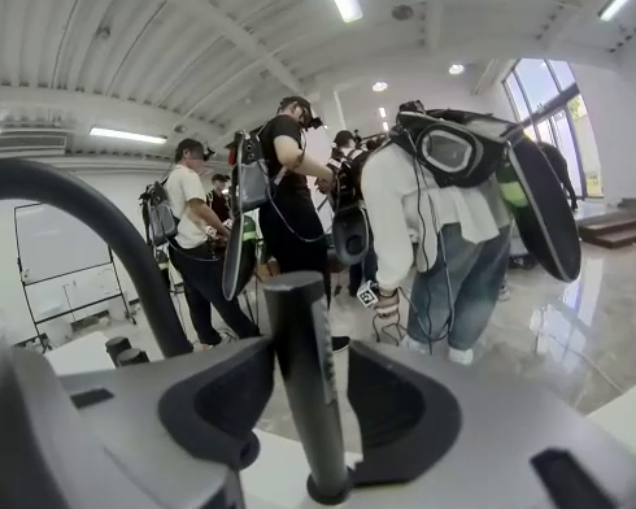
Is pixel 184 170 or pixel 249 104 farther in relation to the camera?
pixel 249 104

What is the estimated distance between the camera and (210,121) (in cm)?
272.5

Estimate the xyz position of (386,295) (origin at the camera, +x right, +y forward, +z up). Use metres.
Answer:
(0.262, 0.731, -0.159)

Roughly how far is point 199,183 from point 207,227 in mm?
310

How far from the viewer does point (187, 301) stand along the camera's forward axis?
1252 mm

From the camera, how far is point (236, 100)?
2.379 meters

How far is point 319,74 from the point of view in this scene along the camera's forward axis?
2148 mm

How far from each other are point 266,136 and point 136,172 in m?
3.798

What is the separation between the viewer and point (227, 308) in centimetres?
117.6

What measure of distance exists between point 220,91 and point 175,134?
3.443ft

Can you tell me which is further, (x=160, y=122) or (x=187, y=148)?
(x=160, y=122)

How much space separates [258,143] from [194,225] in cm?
65.6

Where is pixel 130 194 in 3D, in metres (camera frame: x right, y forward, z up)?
(-3.432, 2.614, 1.063)

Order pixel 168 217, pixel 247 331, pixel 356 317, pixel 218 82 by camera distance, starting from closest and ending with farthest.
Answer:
1. pixel 168 217
2. pixel 247 331
3. pixel 356 317
4. pixel 218 82

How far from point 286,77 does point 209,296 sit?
8.930ft

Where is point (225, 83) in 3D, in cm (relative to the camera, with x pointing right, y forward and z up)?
(-111.3, 172.8, 205.6)

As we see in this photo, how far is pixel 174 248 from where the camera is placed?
3.462ft

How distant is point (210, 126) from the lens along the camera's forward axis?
2.776 metres

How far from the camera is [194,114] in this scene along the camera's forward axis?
2357 millimetres

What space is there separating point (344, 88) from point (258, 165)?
8.270 feet

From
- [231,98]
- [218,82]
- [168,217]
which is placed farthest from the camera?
[231,98]

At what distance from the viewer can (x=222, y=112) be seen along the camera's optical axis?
2.567 metres

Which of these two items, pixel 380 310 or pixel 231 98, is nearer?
pixel 380 310
